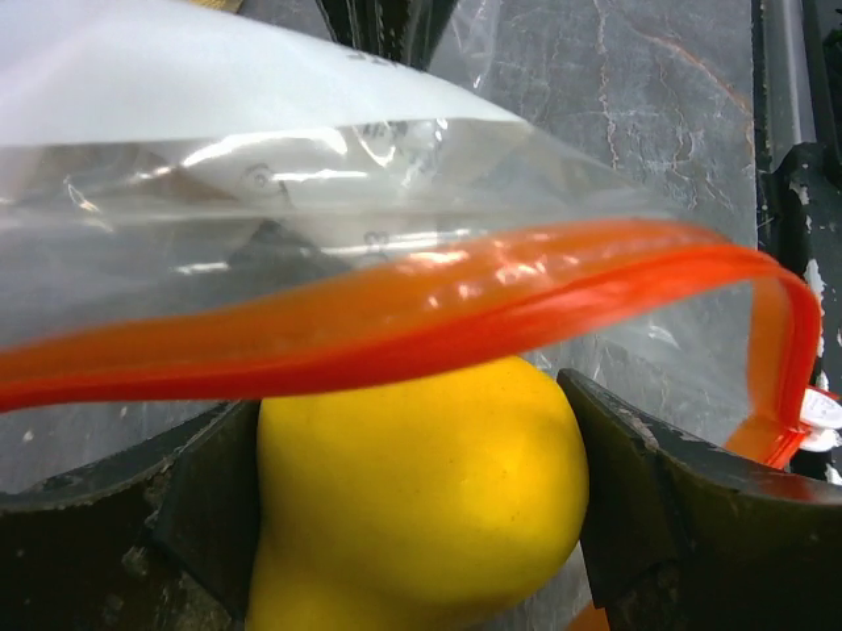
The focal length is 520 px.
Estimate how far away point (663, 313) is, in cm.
19.3
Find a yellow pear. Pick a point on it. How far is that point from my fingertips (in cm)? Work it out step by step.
Where the fingertips would meet: at (420, 381), depth: about 14.9 cm
Yellow pear: at (425, 500), depth: about 8.5 cm
Forward = object depth - fingertip depth = 8.5 - 14.9 = -6.4 cm
Right of the fingertips: about 0.2 cm
Down from the fingertips: about 1.2 cm
Total distance = sqrt(forward^2 + right^2 + down^2) = sqrt((-6.4)^2 + 0.2^2 + 1.2^2) = 6.5 cm
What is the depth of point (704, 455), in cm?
8.7
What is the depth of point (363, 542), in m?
0.086
